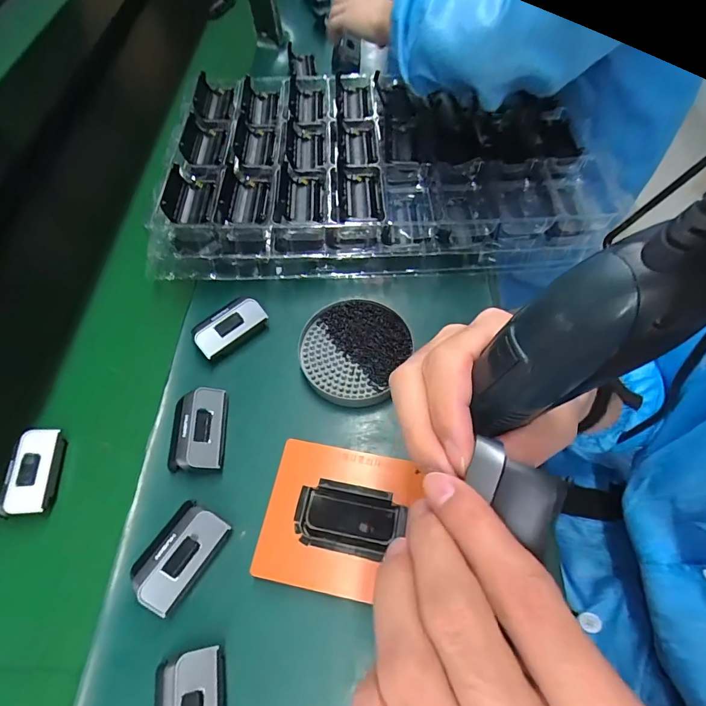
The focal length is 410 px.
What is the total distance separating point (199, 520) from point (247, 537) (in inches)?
1.71

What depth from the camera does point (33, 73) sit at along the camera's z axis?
1074 millimetres

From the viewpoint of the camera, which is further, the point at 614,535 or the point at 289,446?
the point at 614,535

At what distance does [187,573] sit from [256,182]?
1.295 ft

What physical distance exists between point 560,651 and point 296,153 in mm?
509

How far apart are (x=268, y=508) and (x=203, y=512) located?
5.1 centimetres

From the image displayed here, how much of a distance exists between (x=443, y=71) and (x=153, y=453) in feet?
1.54

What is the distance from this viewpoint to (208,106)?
54.3 centimetres

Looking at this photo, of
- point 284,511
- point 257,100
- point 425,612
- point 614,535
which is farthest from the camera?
point 257,100

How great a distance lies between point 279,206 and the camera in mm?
413

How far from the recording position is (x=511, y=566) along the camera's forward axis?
0.12 metres

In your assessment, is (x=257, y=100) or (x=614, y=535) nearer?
(x=614, y=535)

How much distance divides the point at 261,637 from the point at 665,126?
764 millimetres

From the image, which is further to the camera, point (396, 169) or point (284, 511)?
point (396, 169)

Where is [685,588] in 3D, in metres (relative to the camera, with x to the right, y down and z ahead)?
(0.248, 0.176, 0.303)

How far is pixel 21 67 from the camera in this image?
105.7 centimetres

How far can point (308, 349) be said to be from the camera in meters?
0.42

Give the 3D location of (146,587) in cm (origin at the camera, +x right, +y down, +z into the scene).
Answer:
(-15.4, 17.5, 30.3)

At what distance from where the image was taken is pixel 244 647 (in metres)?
0.31

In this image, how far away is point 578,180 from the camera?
0.47 m

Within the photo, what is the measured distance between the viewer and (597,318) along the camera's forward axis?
0.12 metres

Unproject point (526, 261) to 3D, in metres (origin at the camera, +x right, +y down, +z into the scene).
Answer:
(0.190, -0.100, 0.444)

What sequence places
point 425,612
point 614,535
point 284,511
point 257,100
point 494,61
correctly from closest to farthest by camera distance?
point 425,612 → point 284,511 → point 494,61 → point 614,535 → point 257,100
